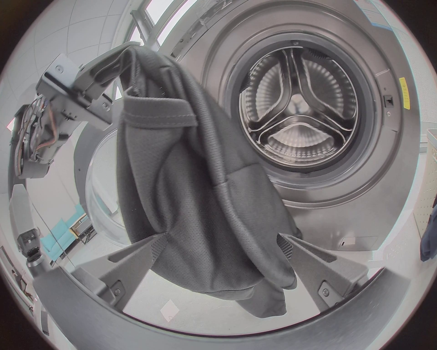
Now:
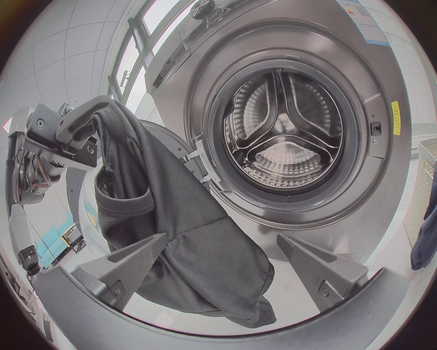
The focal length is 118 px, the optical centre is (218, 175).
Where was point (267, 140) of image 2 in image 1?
[280, 121]
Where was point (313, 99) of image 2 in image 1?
[326, 83]
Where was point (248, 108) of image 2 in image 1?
[260, 91]
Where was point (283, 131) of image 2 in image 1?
[296, 112]
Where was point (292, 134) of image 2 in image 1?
[306, 115]
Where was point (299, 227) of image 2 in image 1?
[316, 205]
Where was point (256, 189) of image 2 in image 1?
[272, 166]
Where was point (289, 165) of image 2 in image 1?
[302, 149]
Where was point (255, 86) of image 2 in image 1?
[267, 68]
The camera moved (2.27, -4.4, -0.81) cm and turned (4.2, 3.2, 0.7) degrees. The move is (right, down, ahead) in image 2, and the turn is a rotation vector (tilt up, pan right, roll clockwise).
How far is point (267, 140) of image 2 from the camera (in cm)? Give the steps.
In image 1: (280, 121)
Lens distortion: too large to triangulate
Estimated depth ≈ 48.0 cm
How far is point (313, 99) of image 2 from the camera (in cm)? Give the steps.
In image 1: (326, 83)
Lens distortion: too large to triangulate
Estimated depth ≈ 31.0 cm
